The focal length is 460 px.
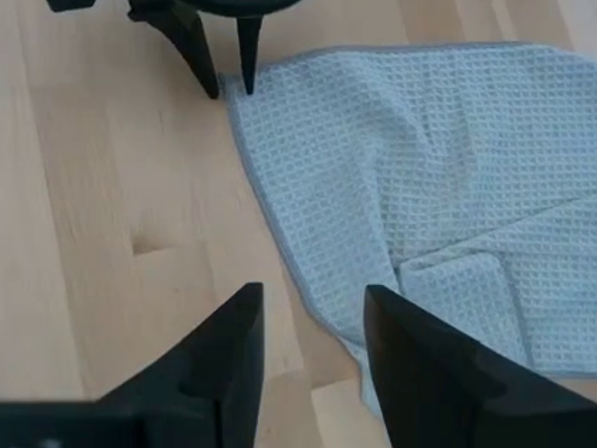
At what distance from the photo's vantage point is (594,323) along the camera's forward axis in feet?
1.151

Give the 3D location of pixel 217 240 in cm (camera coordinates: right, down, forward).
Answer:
(-5.7, 1.1, 31.7)

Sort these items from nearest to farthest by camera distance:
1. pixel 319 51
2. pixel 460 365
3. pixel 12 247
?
pixel 460 365 < pixel 12 247 < pixel 319 51

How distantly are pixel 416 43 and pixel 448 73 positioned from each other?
1.39 inches

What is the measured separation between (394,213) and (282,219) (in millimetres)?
84

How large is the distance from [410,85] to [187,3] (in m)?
0.195

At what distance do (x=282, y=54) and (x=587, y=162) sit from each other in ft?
0.841

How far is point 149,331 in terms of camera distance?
300 mm

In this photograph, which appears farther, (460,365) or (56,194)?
(56,194)

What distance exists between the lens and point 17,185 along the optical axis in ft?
0.992

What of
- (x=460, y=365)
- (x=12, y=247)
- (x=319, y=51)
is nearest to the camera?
(x=460, y=365)

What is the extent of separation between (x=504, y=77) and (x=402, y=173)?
12.0 centimetres

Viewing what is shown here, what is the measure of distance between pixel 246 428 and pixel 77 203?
27.0cm

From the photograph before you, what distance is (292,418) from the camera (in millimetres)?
306

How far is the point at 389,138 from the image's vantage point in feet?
1.148

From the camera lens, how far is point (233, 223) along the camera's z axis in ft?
1.053

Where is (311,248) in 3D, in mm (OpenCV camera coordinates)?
(9, 18, 327)

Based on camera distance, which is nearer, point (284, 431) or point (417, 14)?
point (284, 431)

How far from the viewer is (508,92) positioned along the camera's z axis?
0.371 metres

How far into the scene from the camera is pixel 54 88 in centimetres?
31.7

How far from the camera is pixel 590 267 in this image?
0.358 meters

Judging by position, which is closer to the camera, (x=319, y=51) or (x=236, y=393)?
(x=236, y=393)

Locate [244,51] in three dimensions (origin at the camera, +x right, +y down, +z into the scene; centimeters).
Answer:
(-3.6, -11.5, 30.6)
